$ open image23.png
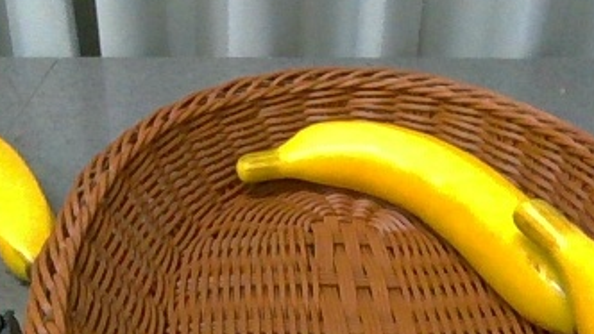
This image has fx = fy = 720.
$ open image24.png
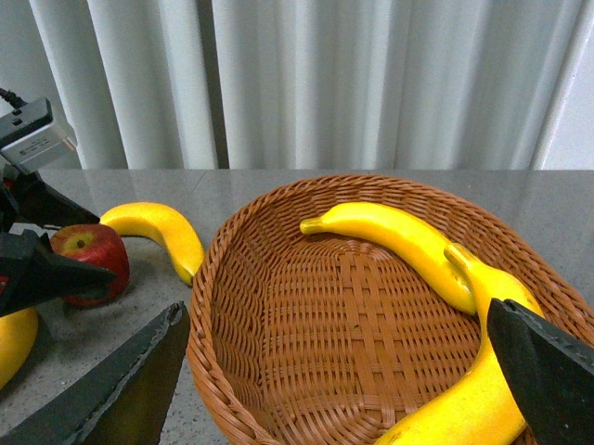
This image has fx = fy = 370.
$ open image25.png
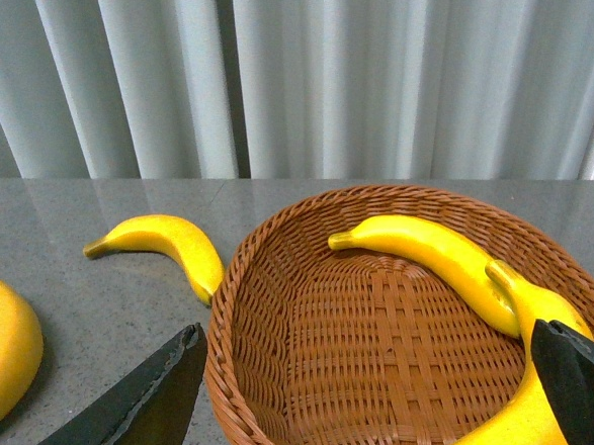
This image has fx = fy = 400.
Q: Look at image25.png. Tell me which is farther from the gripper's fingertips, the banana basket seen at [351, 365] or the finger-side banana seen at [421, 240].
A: the finger-side banana
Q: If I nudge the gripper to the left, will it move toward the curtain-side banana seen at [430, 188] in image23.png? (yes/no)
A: no
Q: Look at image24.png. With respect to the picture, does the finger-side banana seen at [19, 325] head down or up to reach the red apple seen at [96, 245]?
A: up
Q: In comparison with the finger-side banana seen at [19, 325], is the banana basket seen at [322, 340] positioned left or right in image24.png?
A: right
